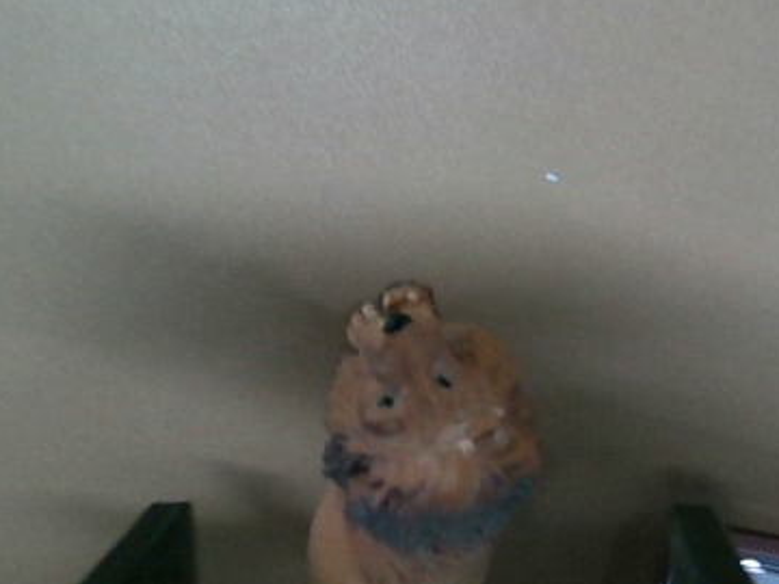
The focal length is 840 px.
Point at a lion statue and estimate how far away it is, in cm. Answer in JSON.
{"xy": [416, 483], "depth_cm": 12.8}
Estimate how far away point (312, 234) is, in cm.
17.9
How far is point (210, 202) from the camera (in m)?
0.176
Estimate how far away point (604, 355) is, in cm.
18.8
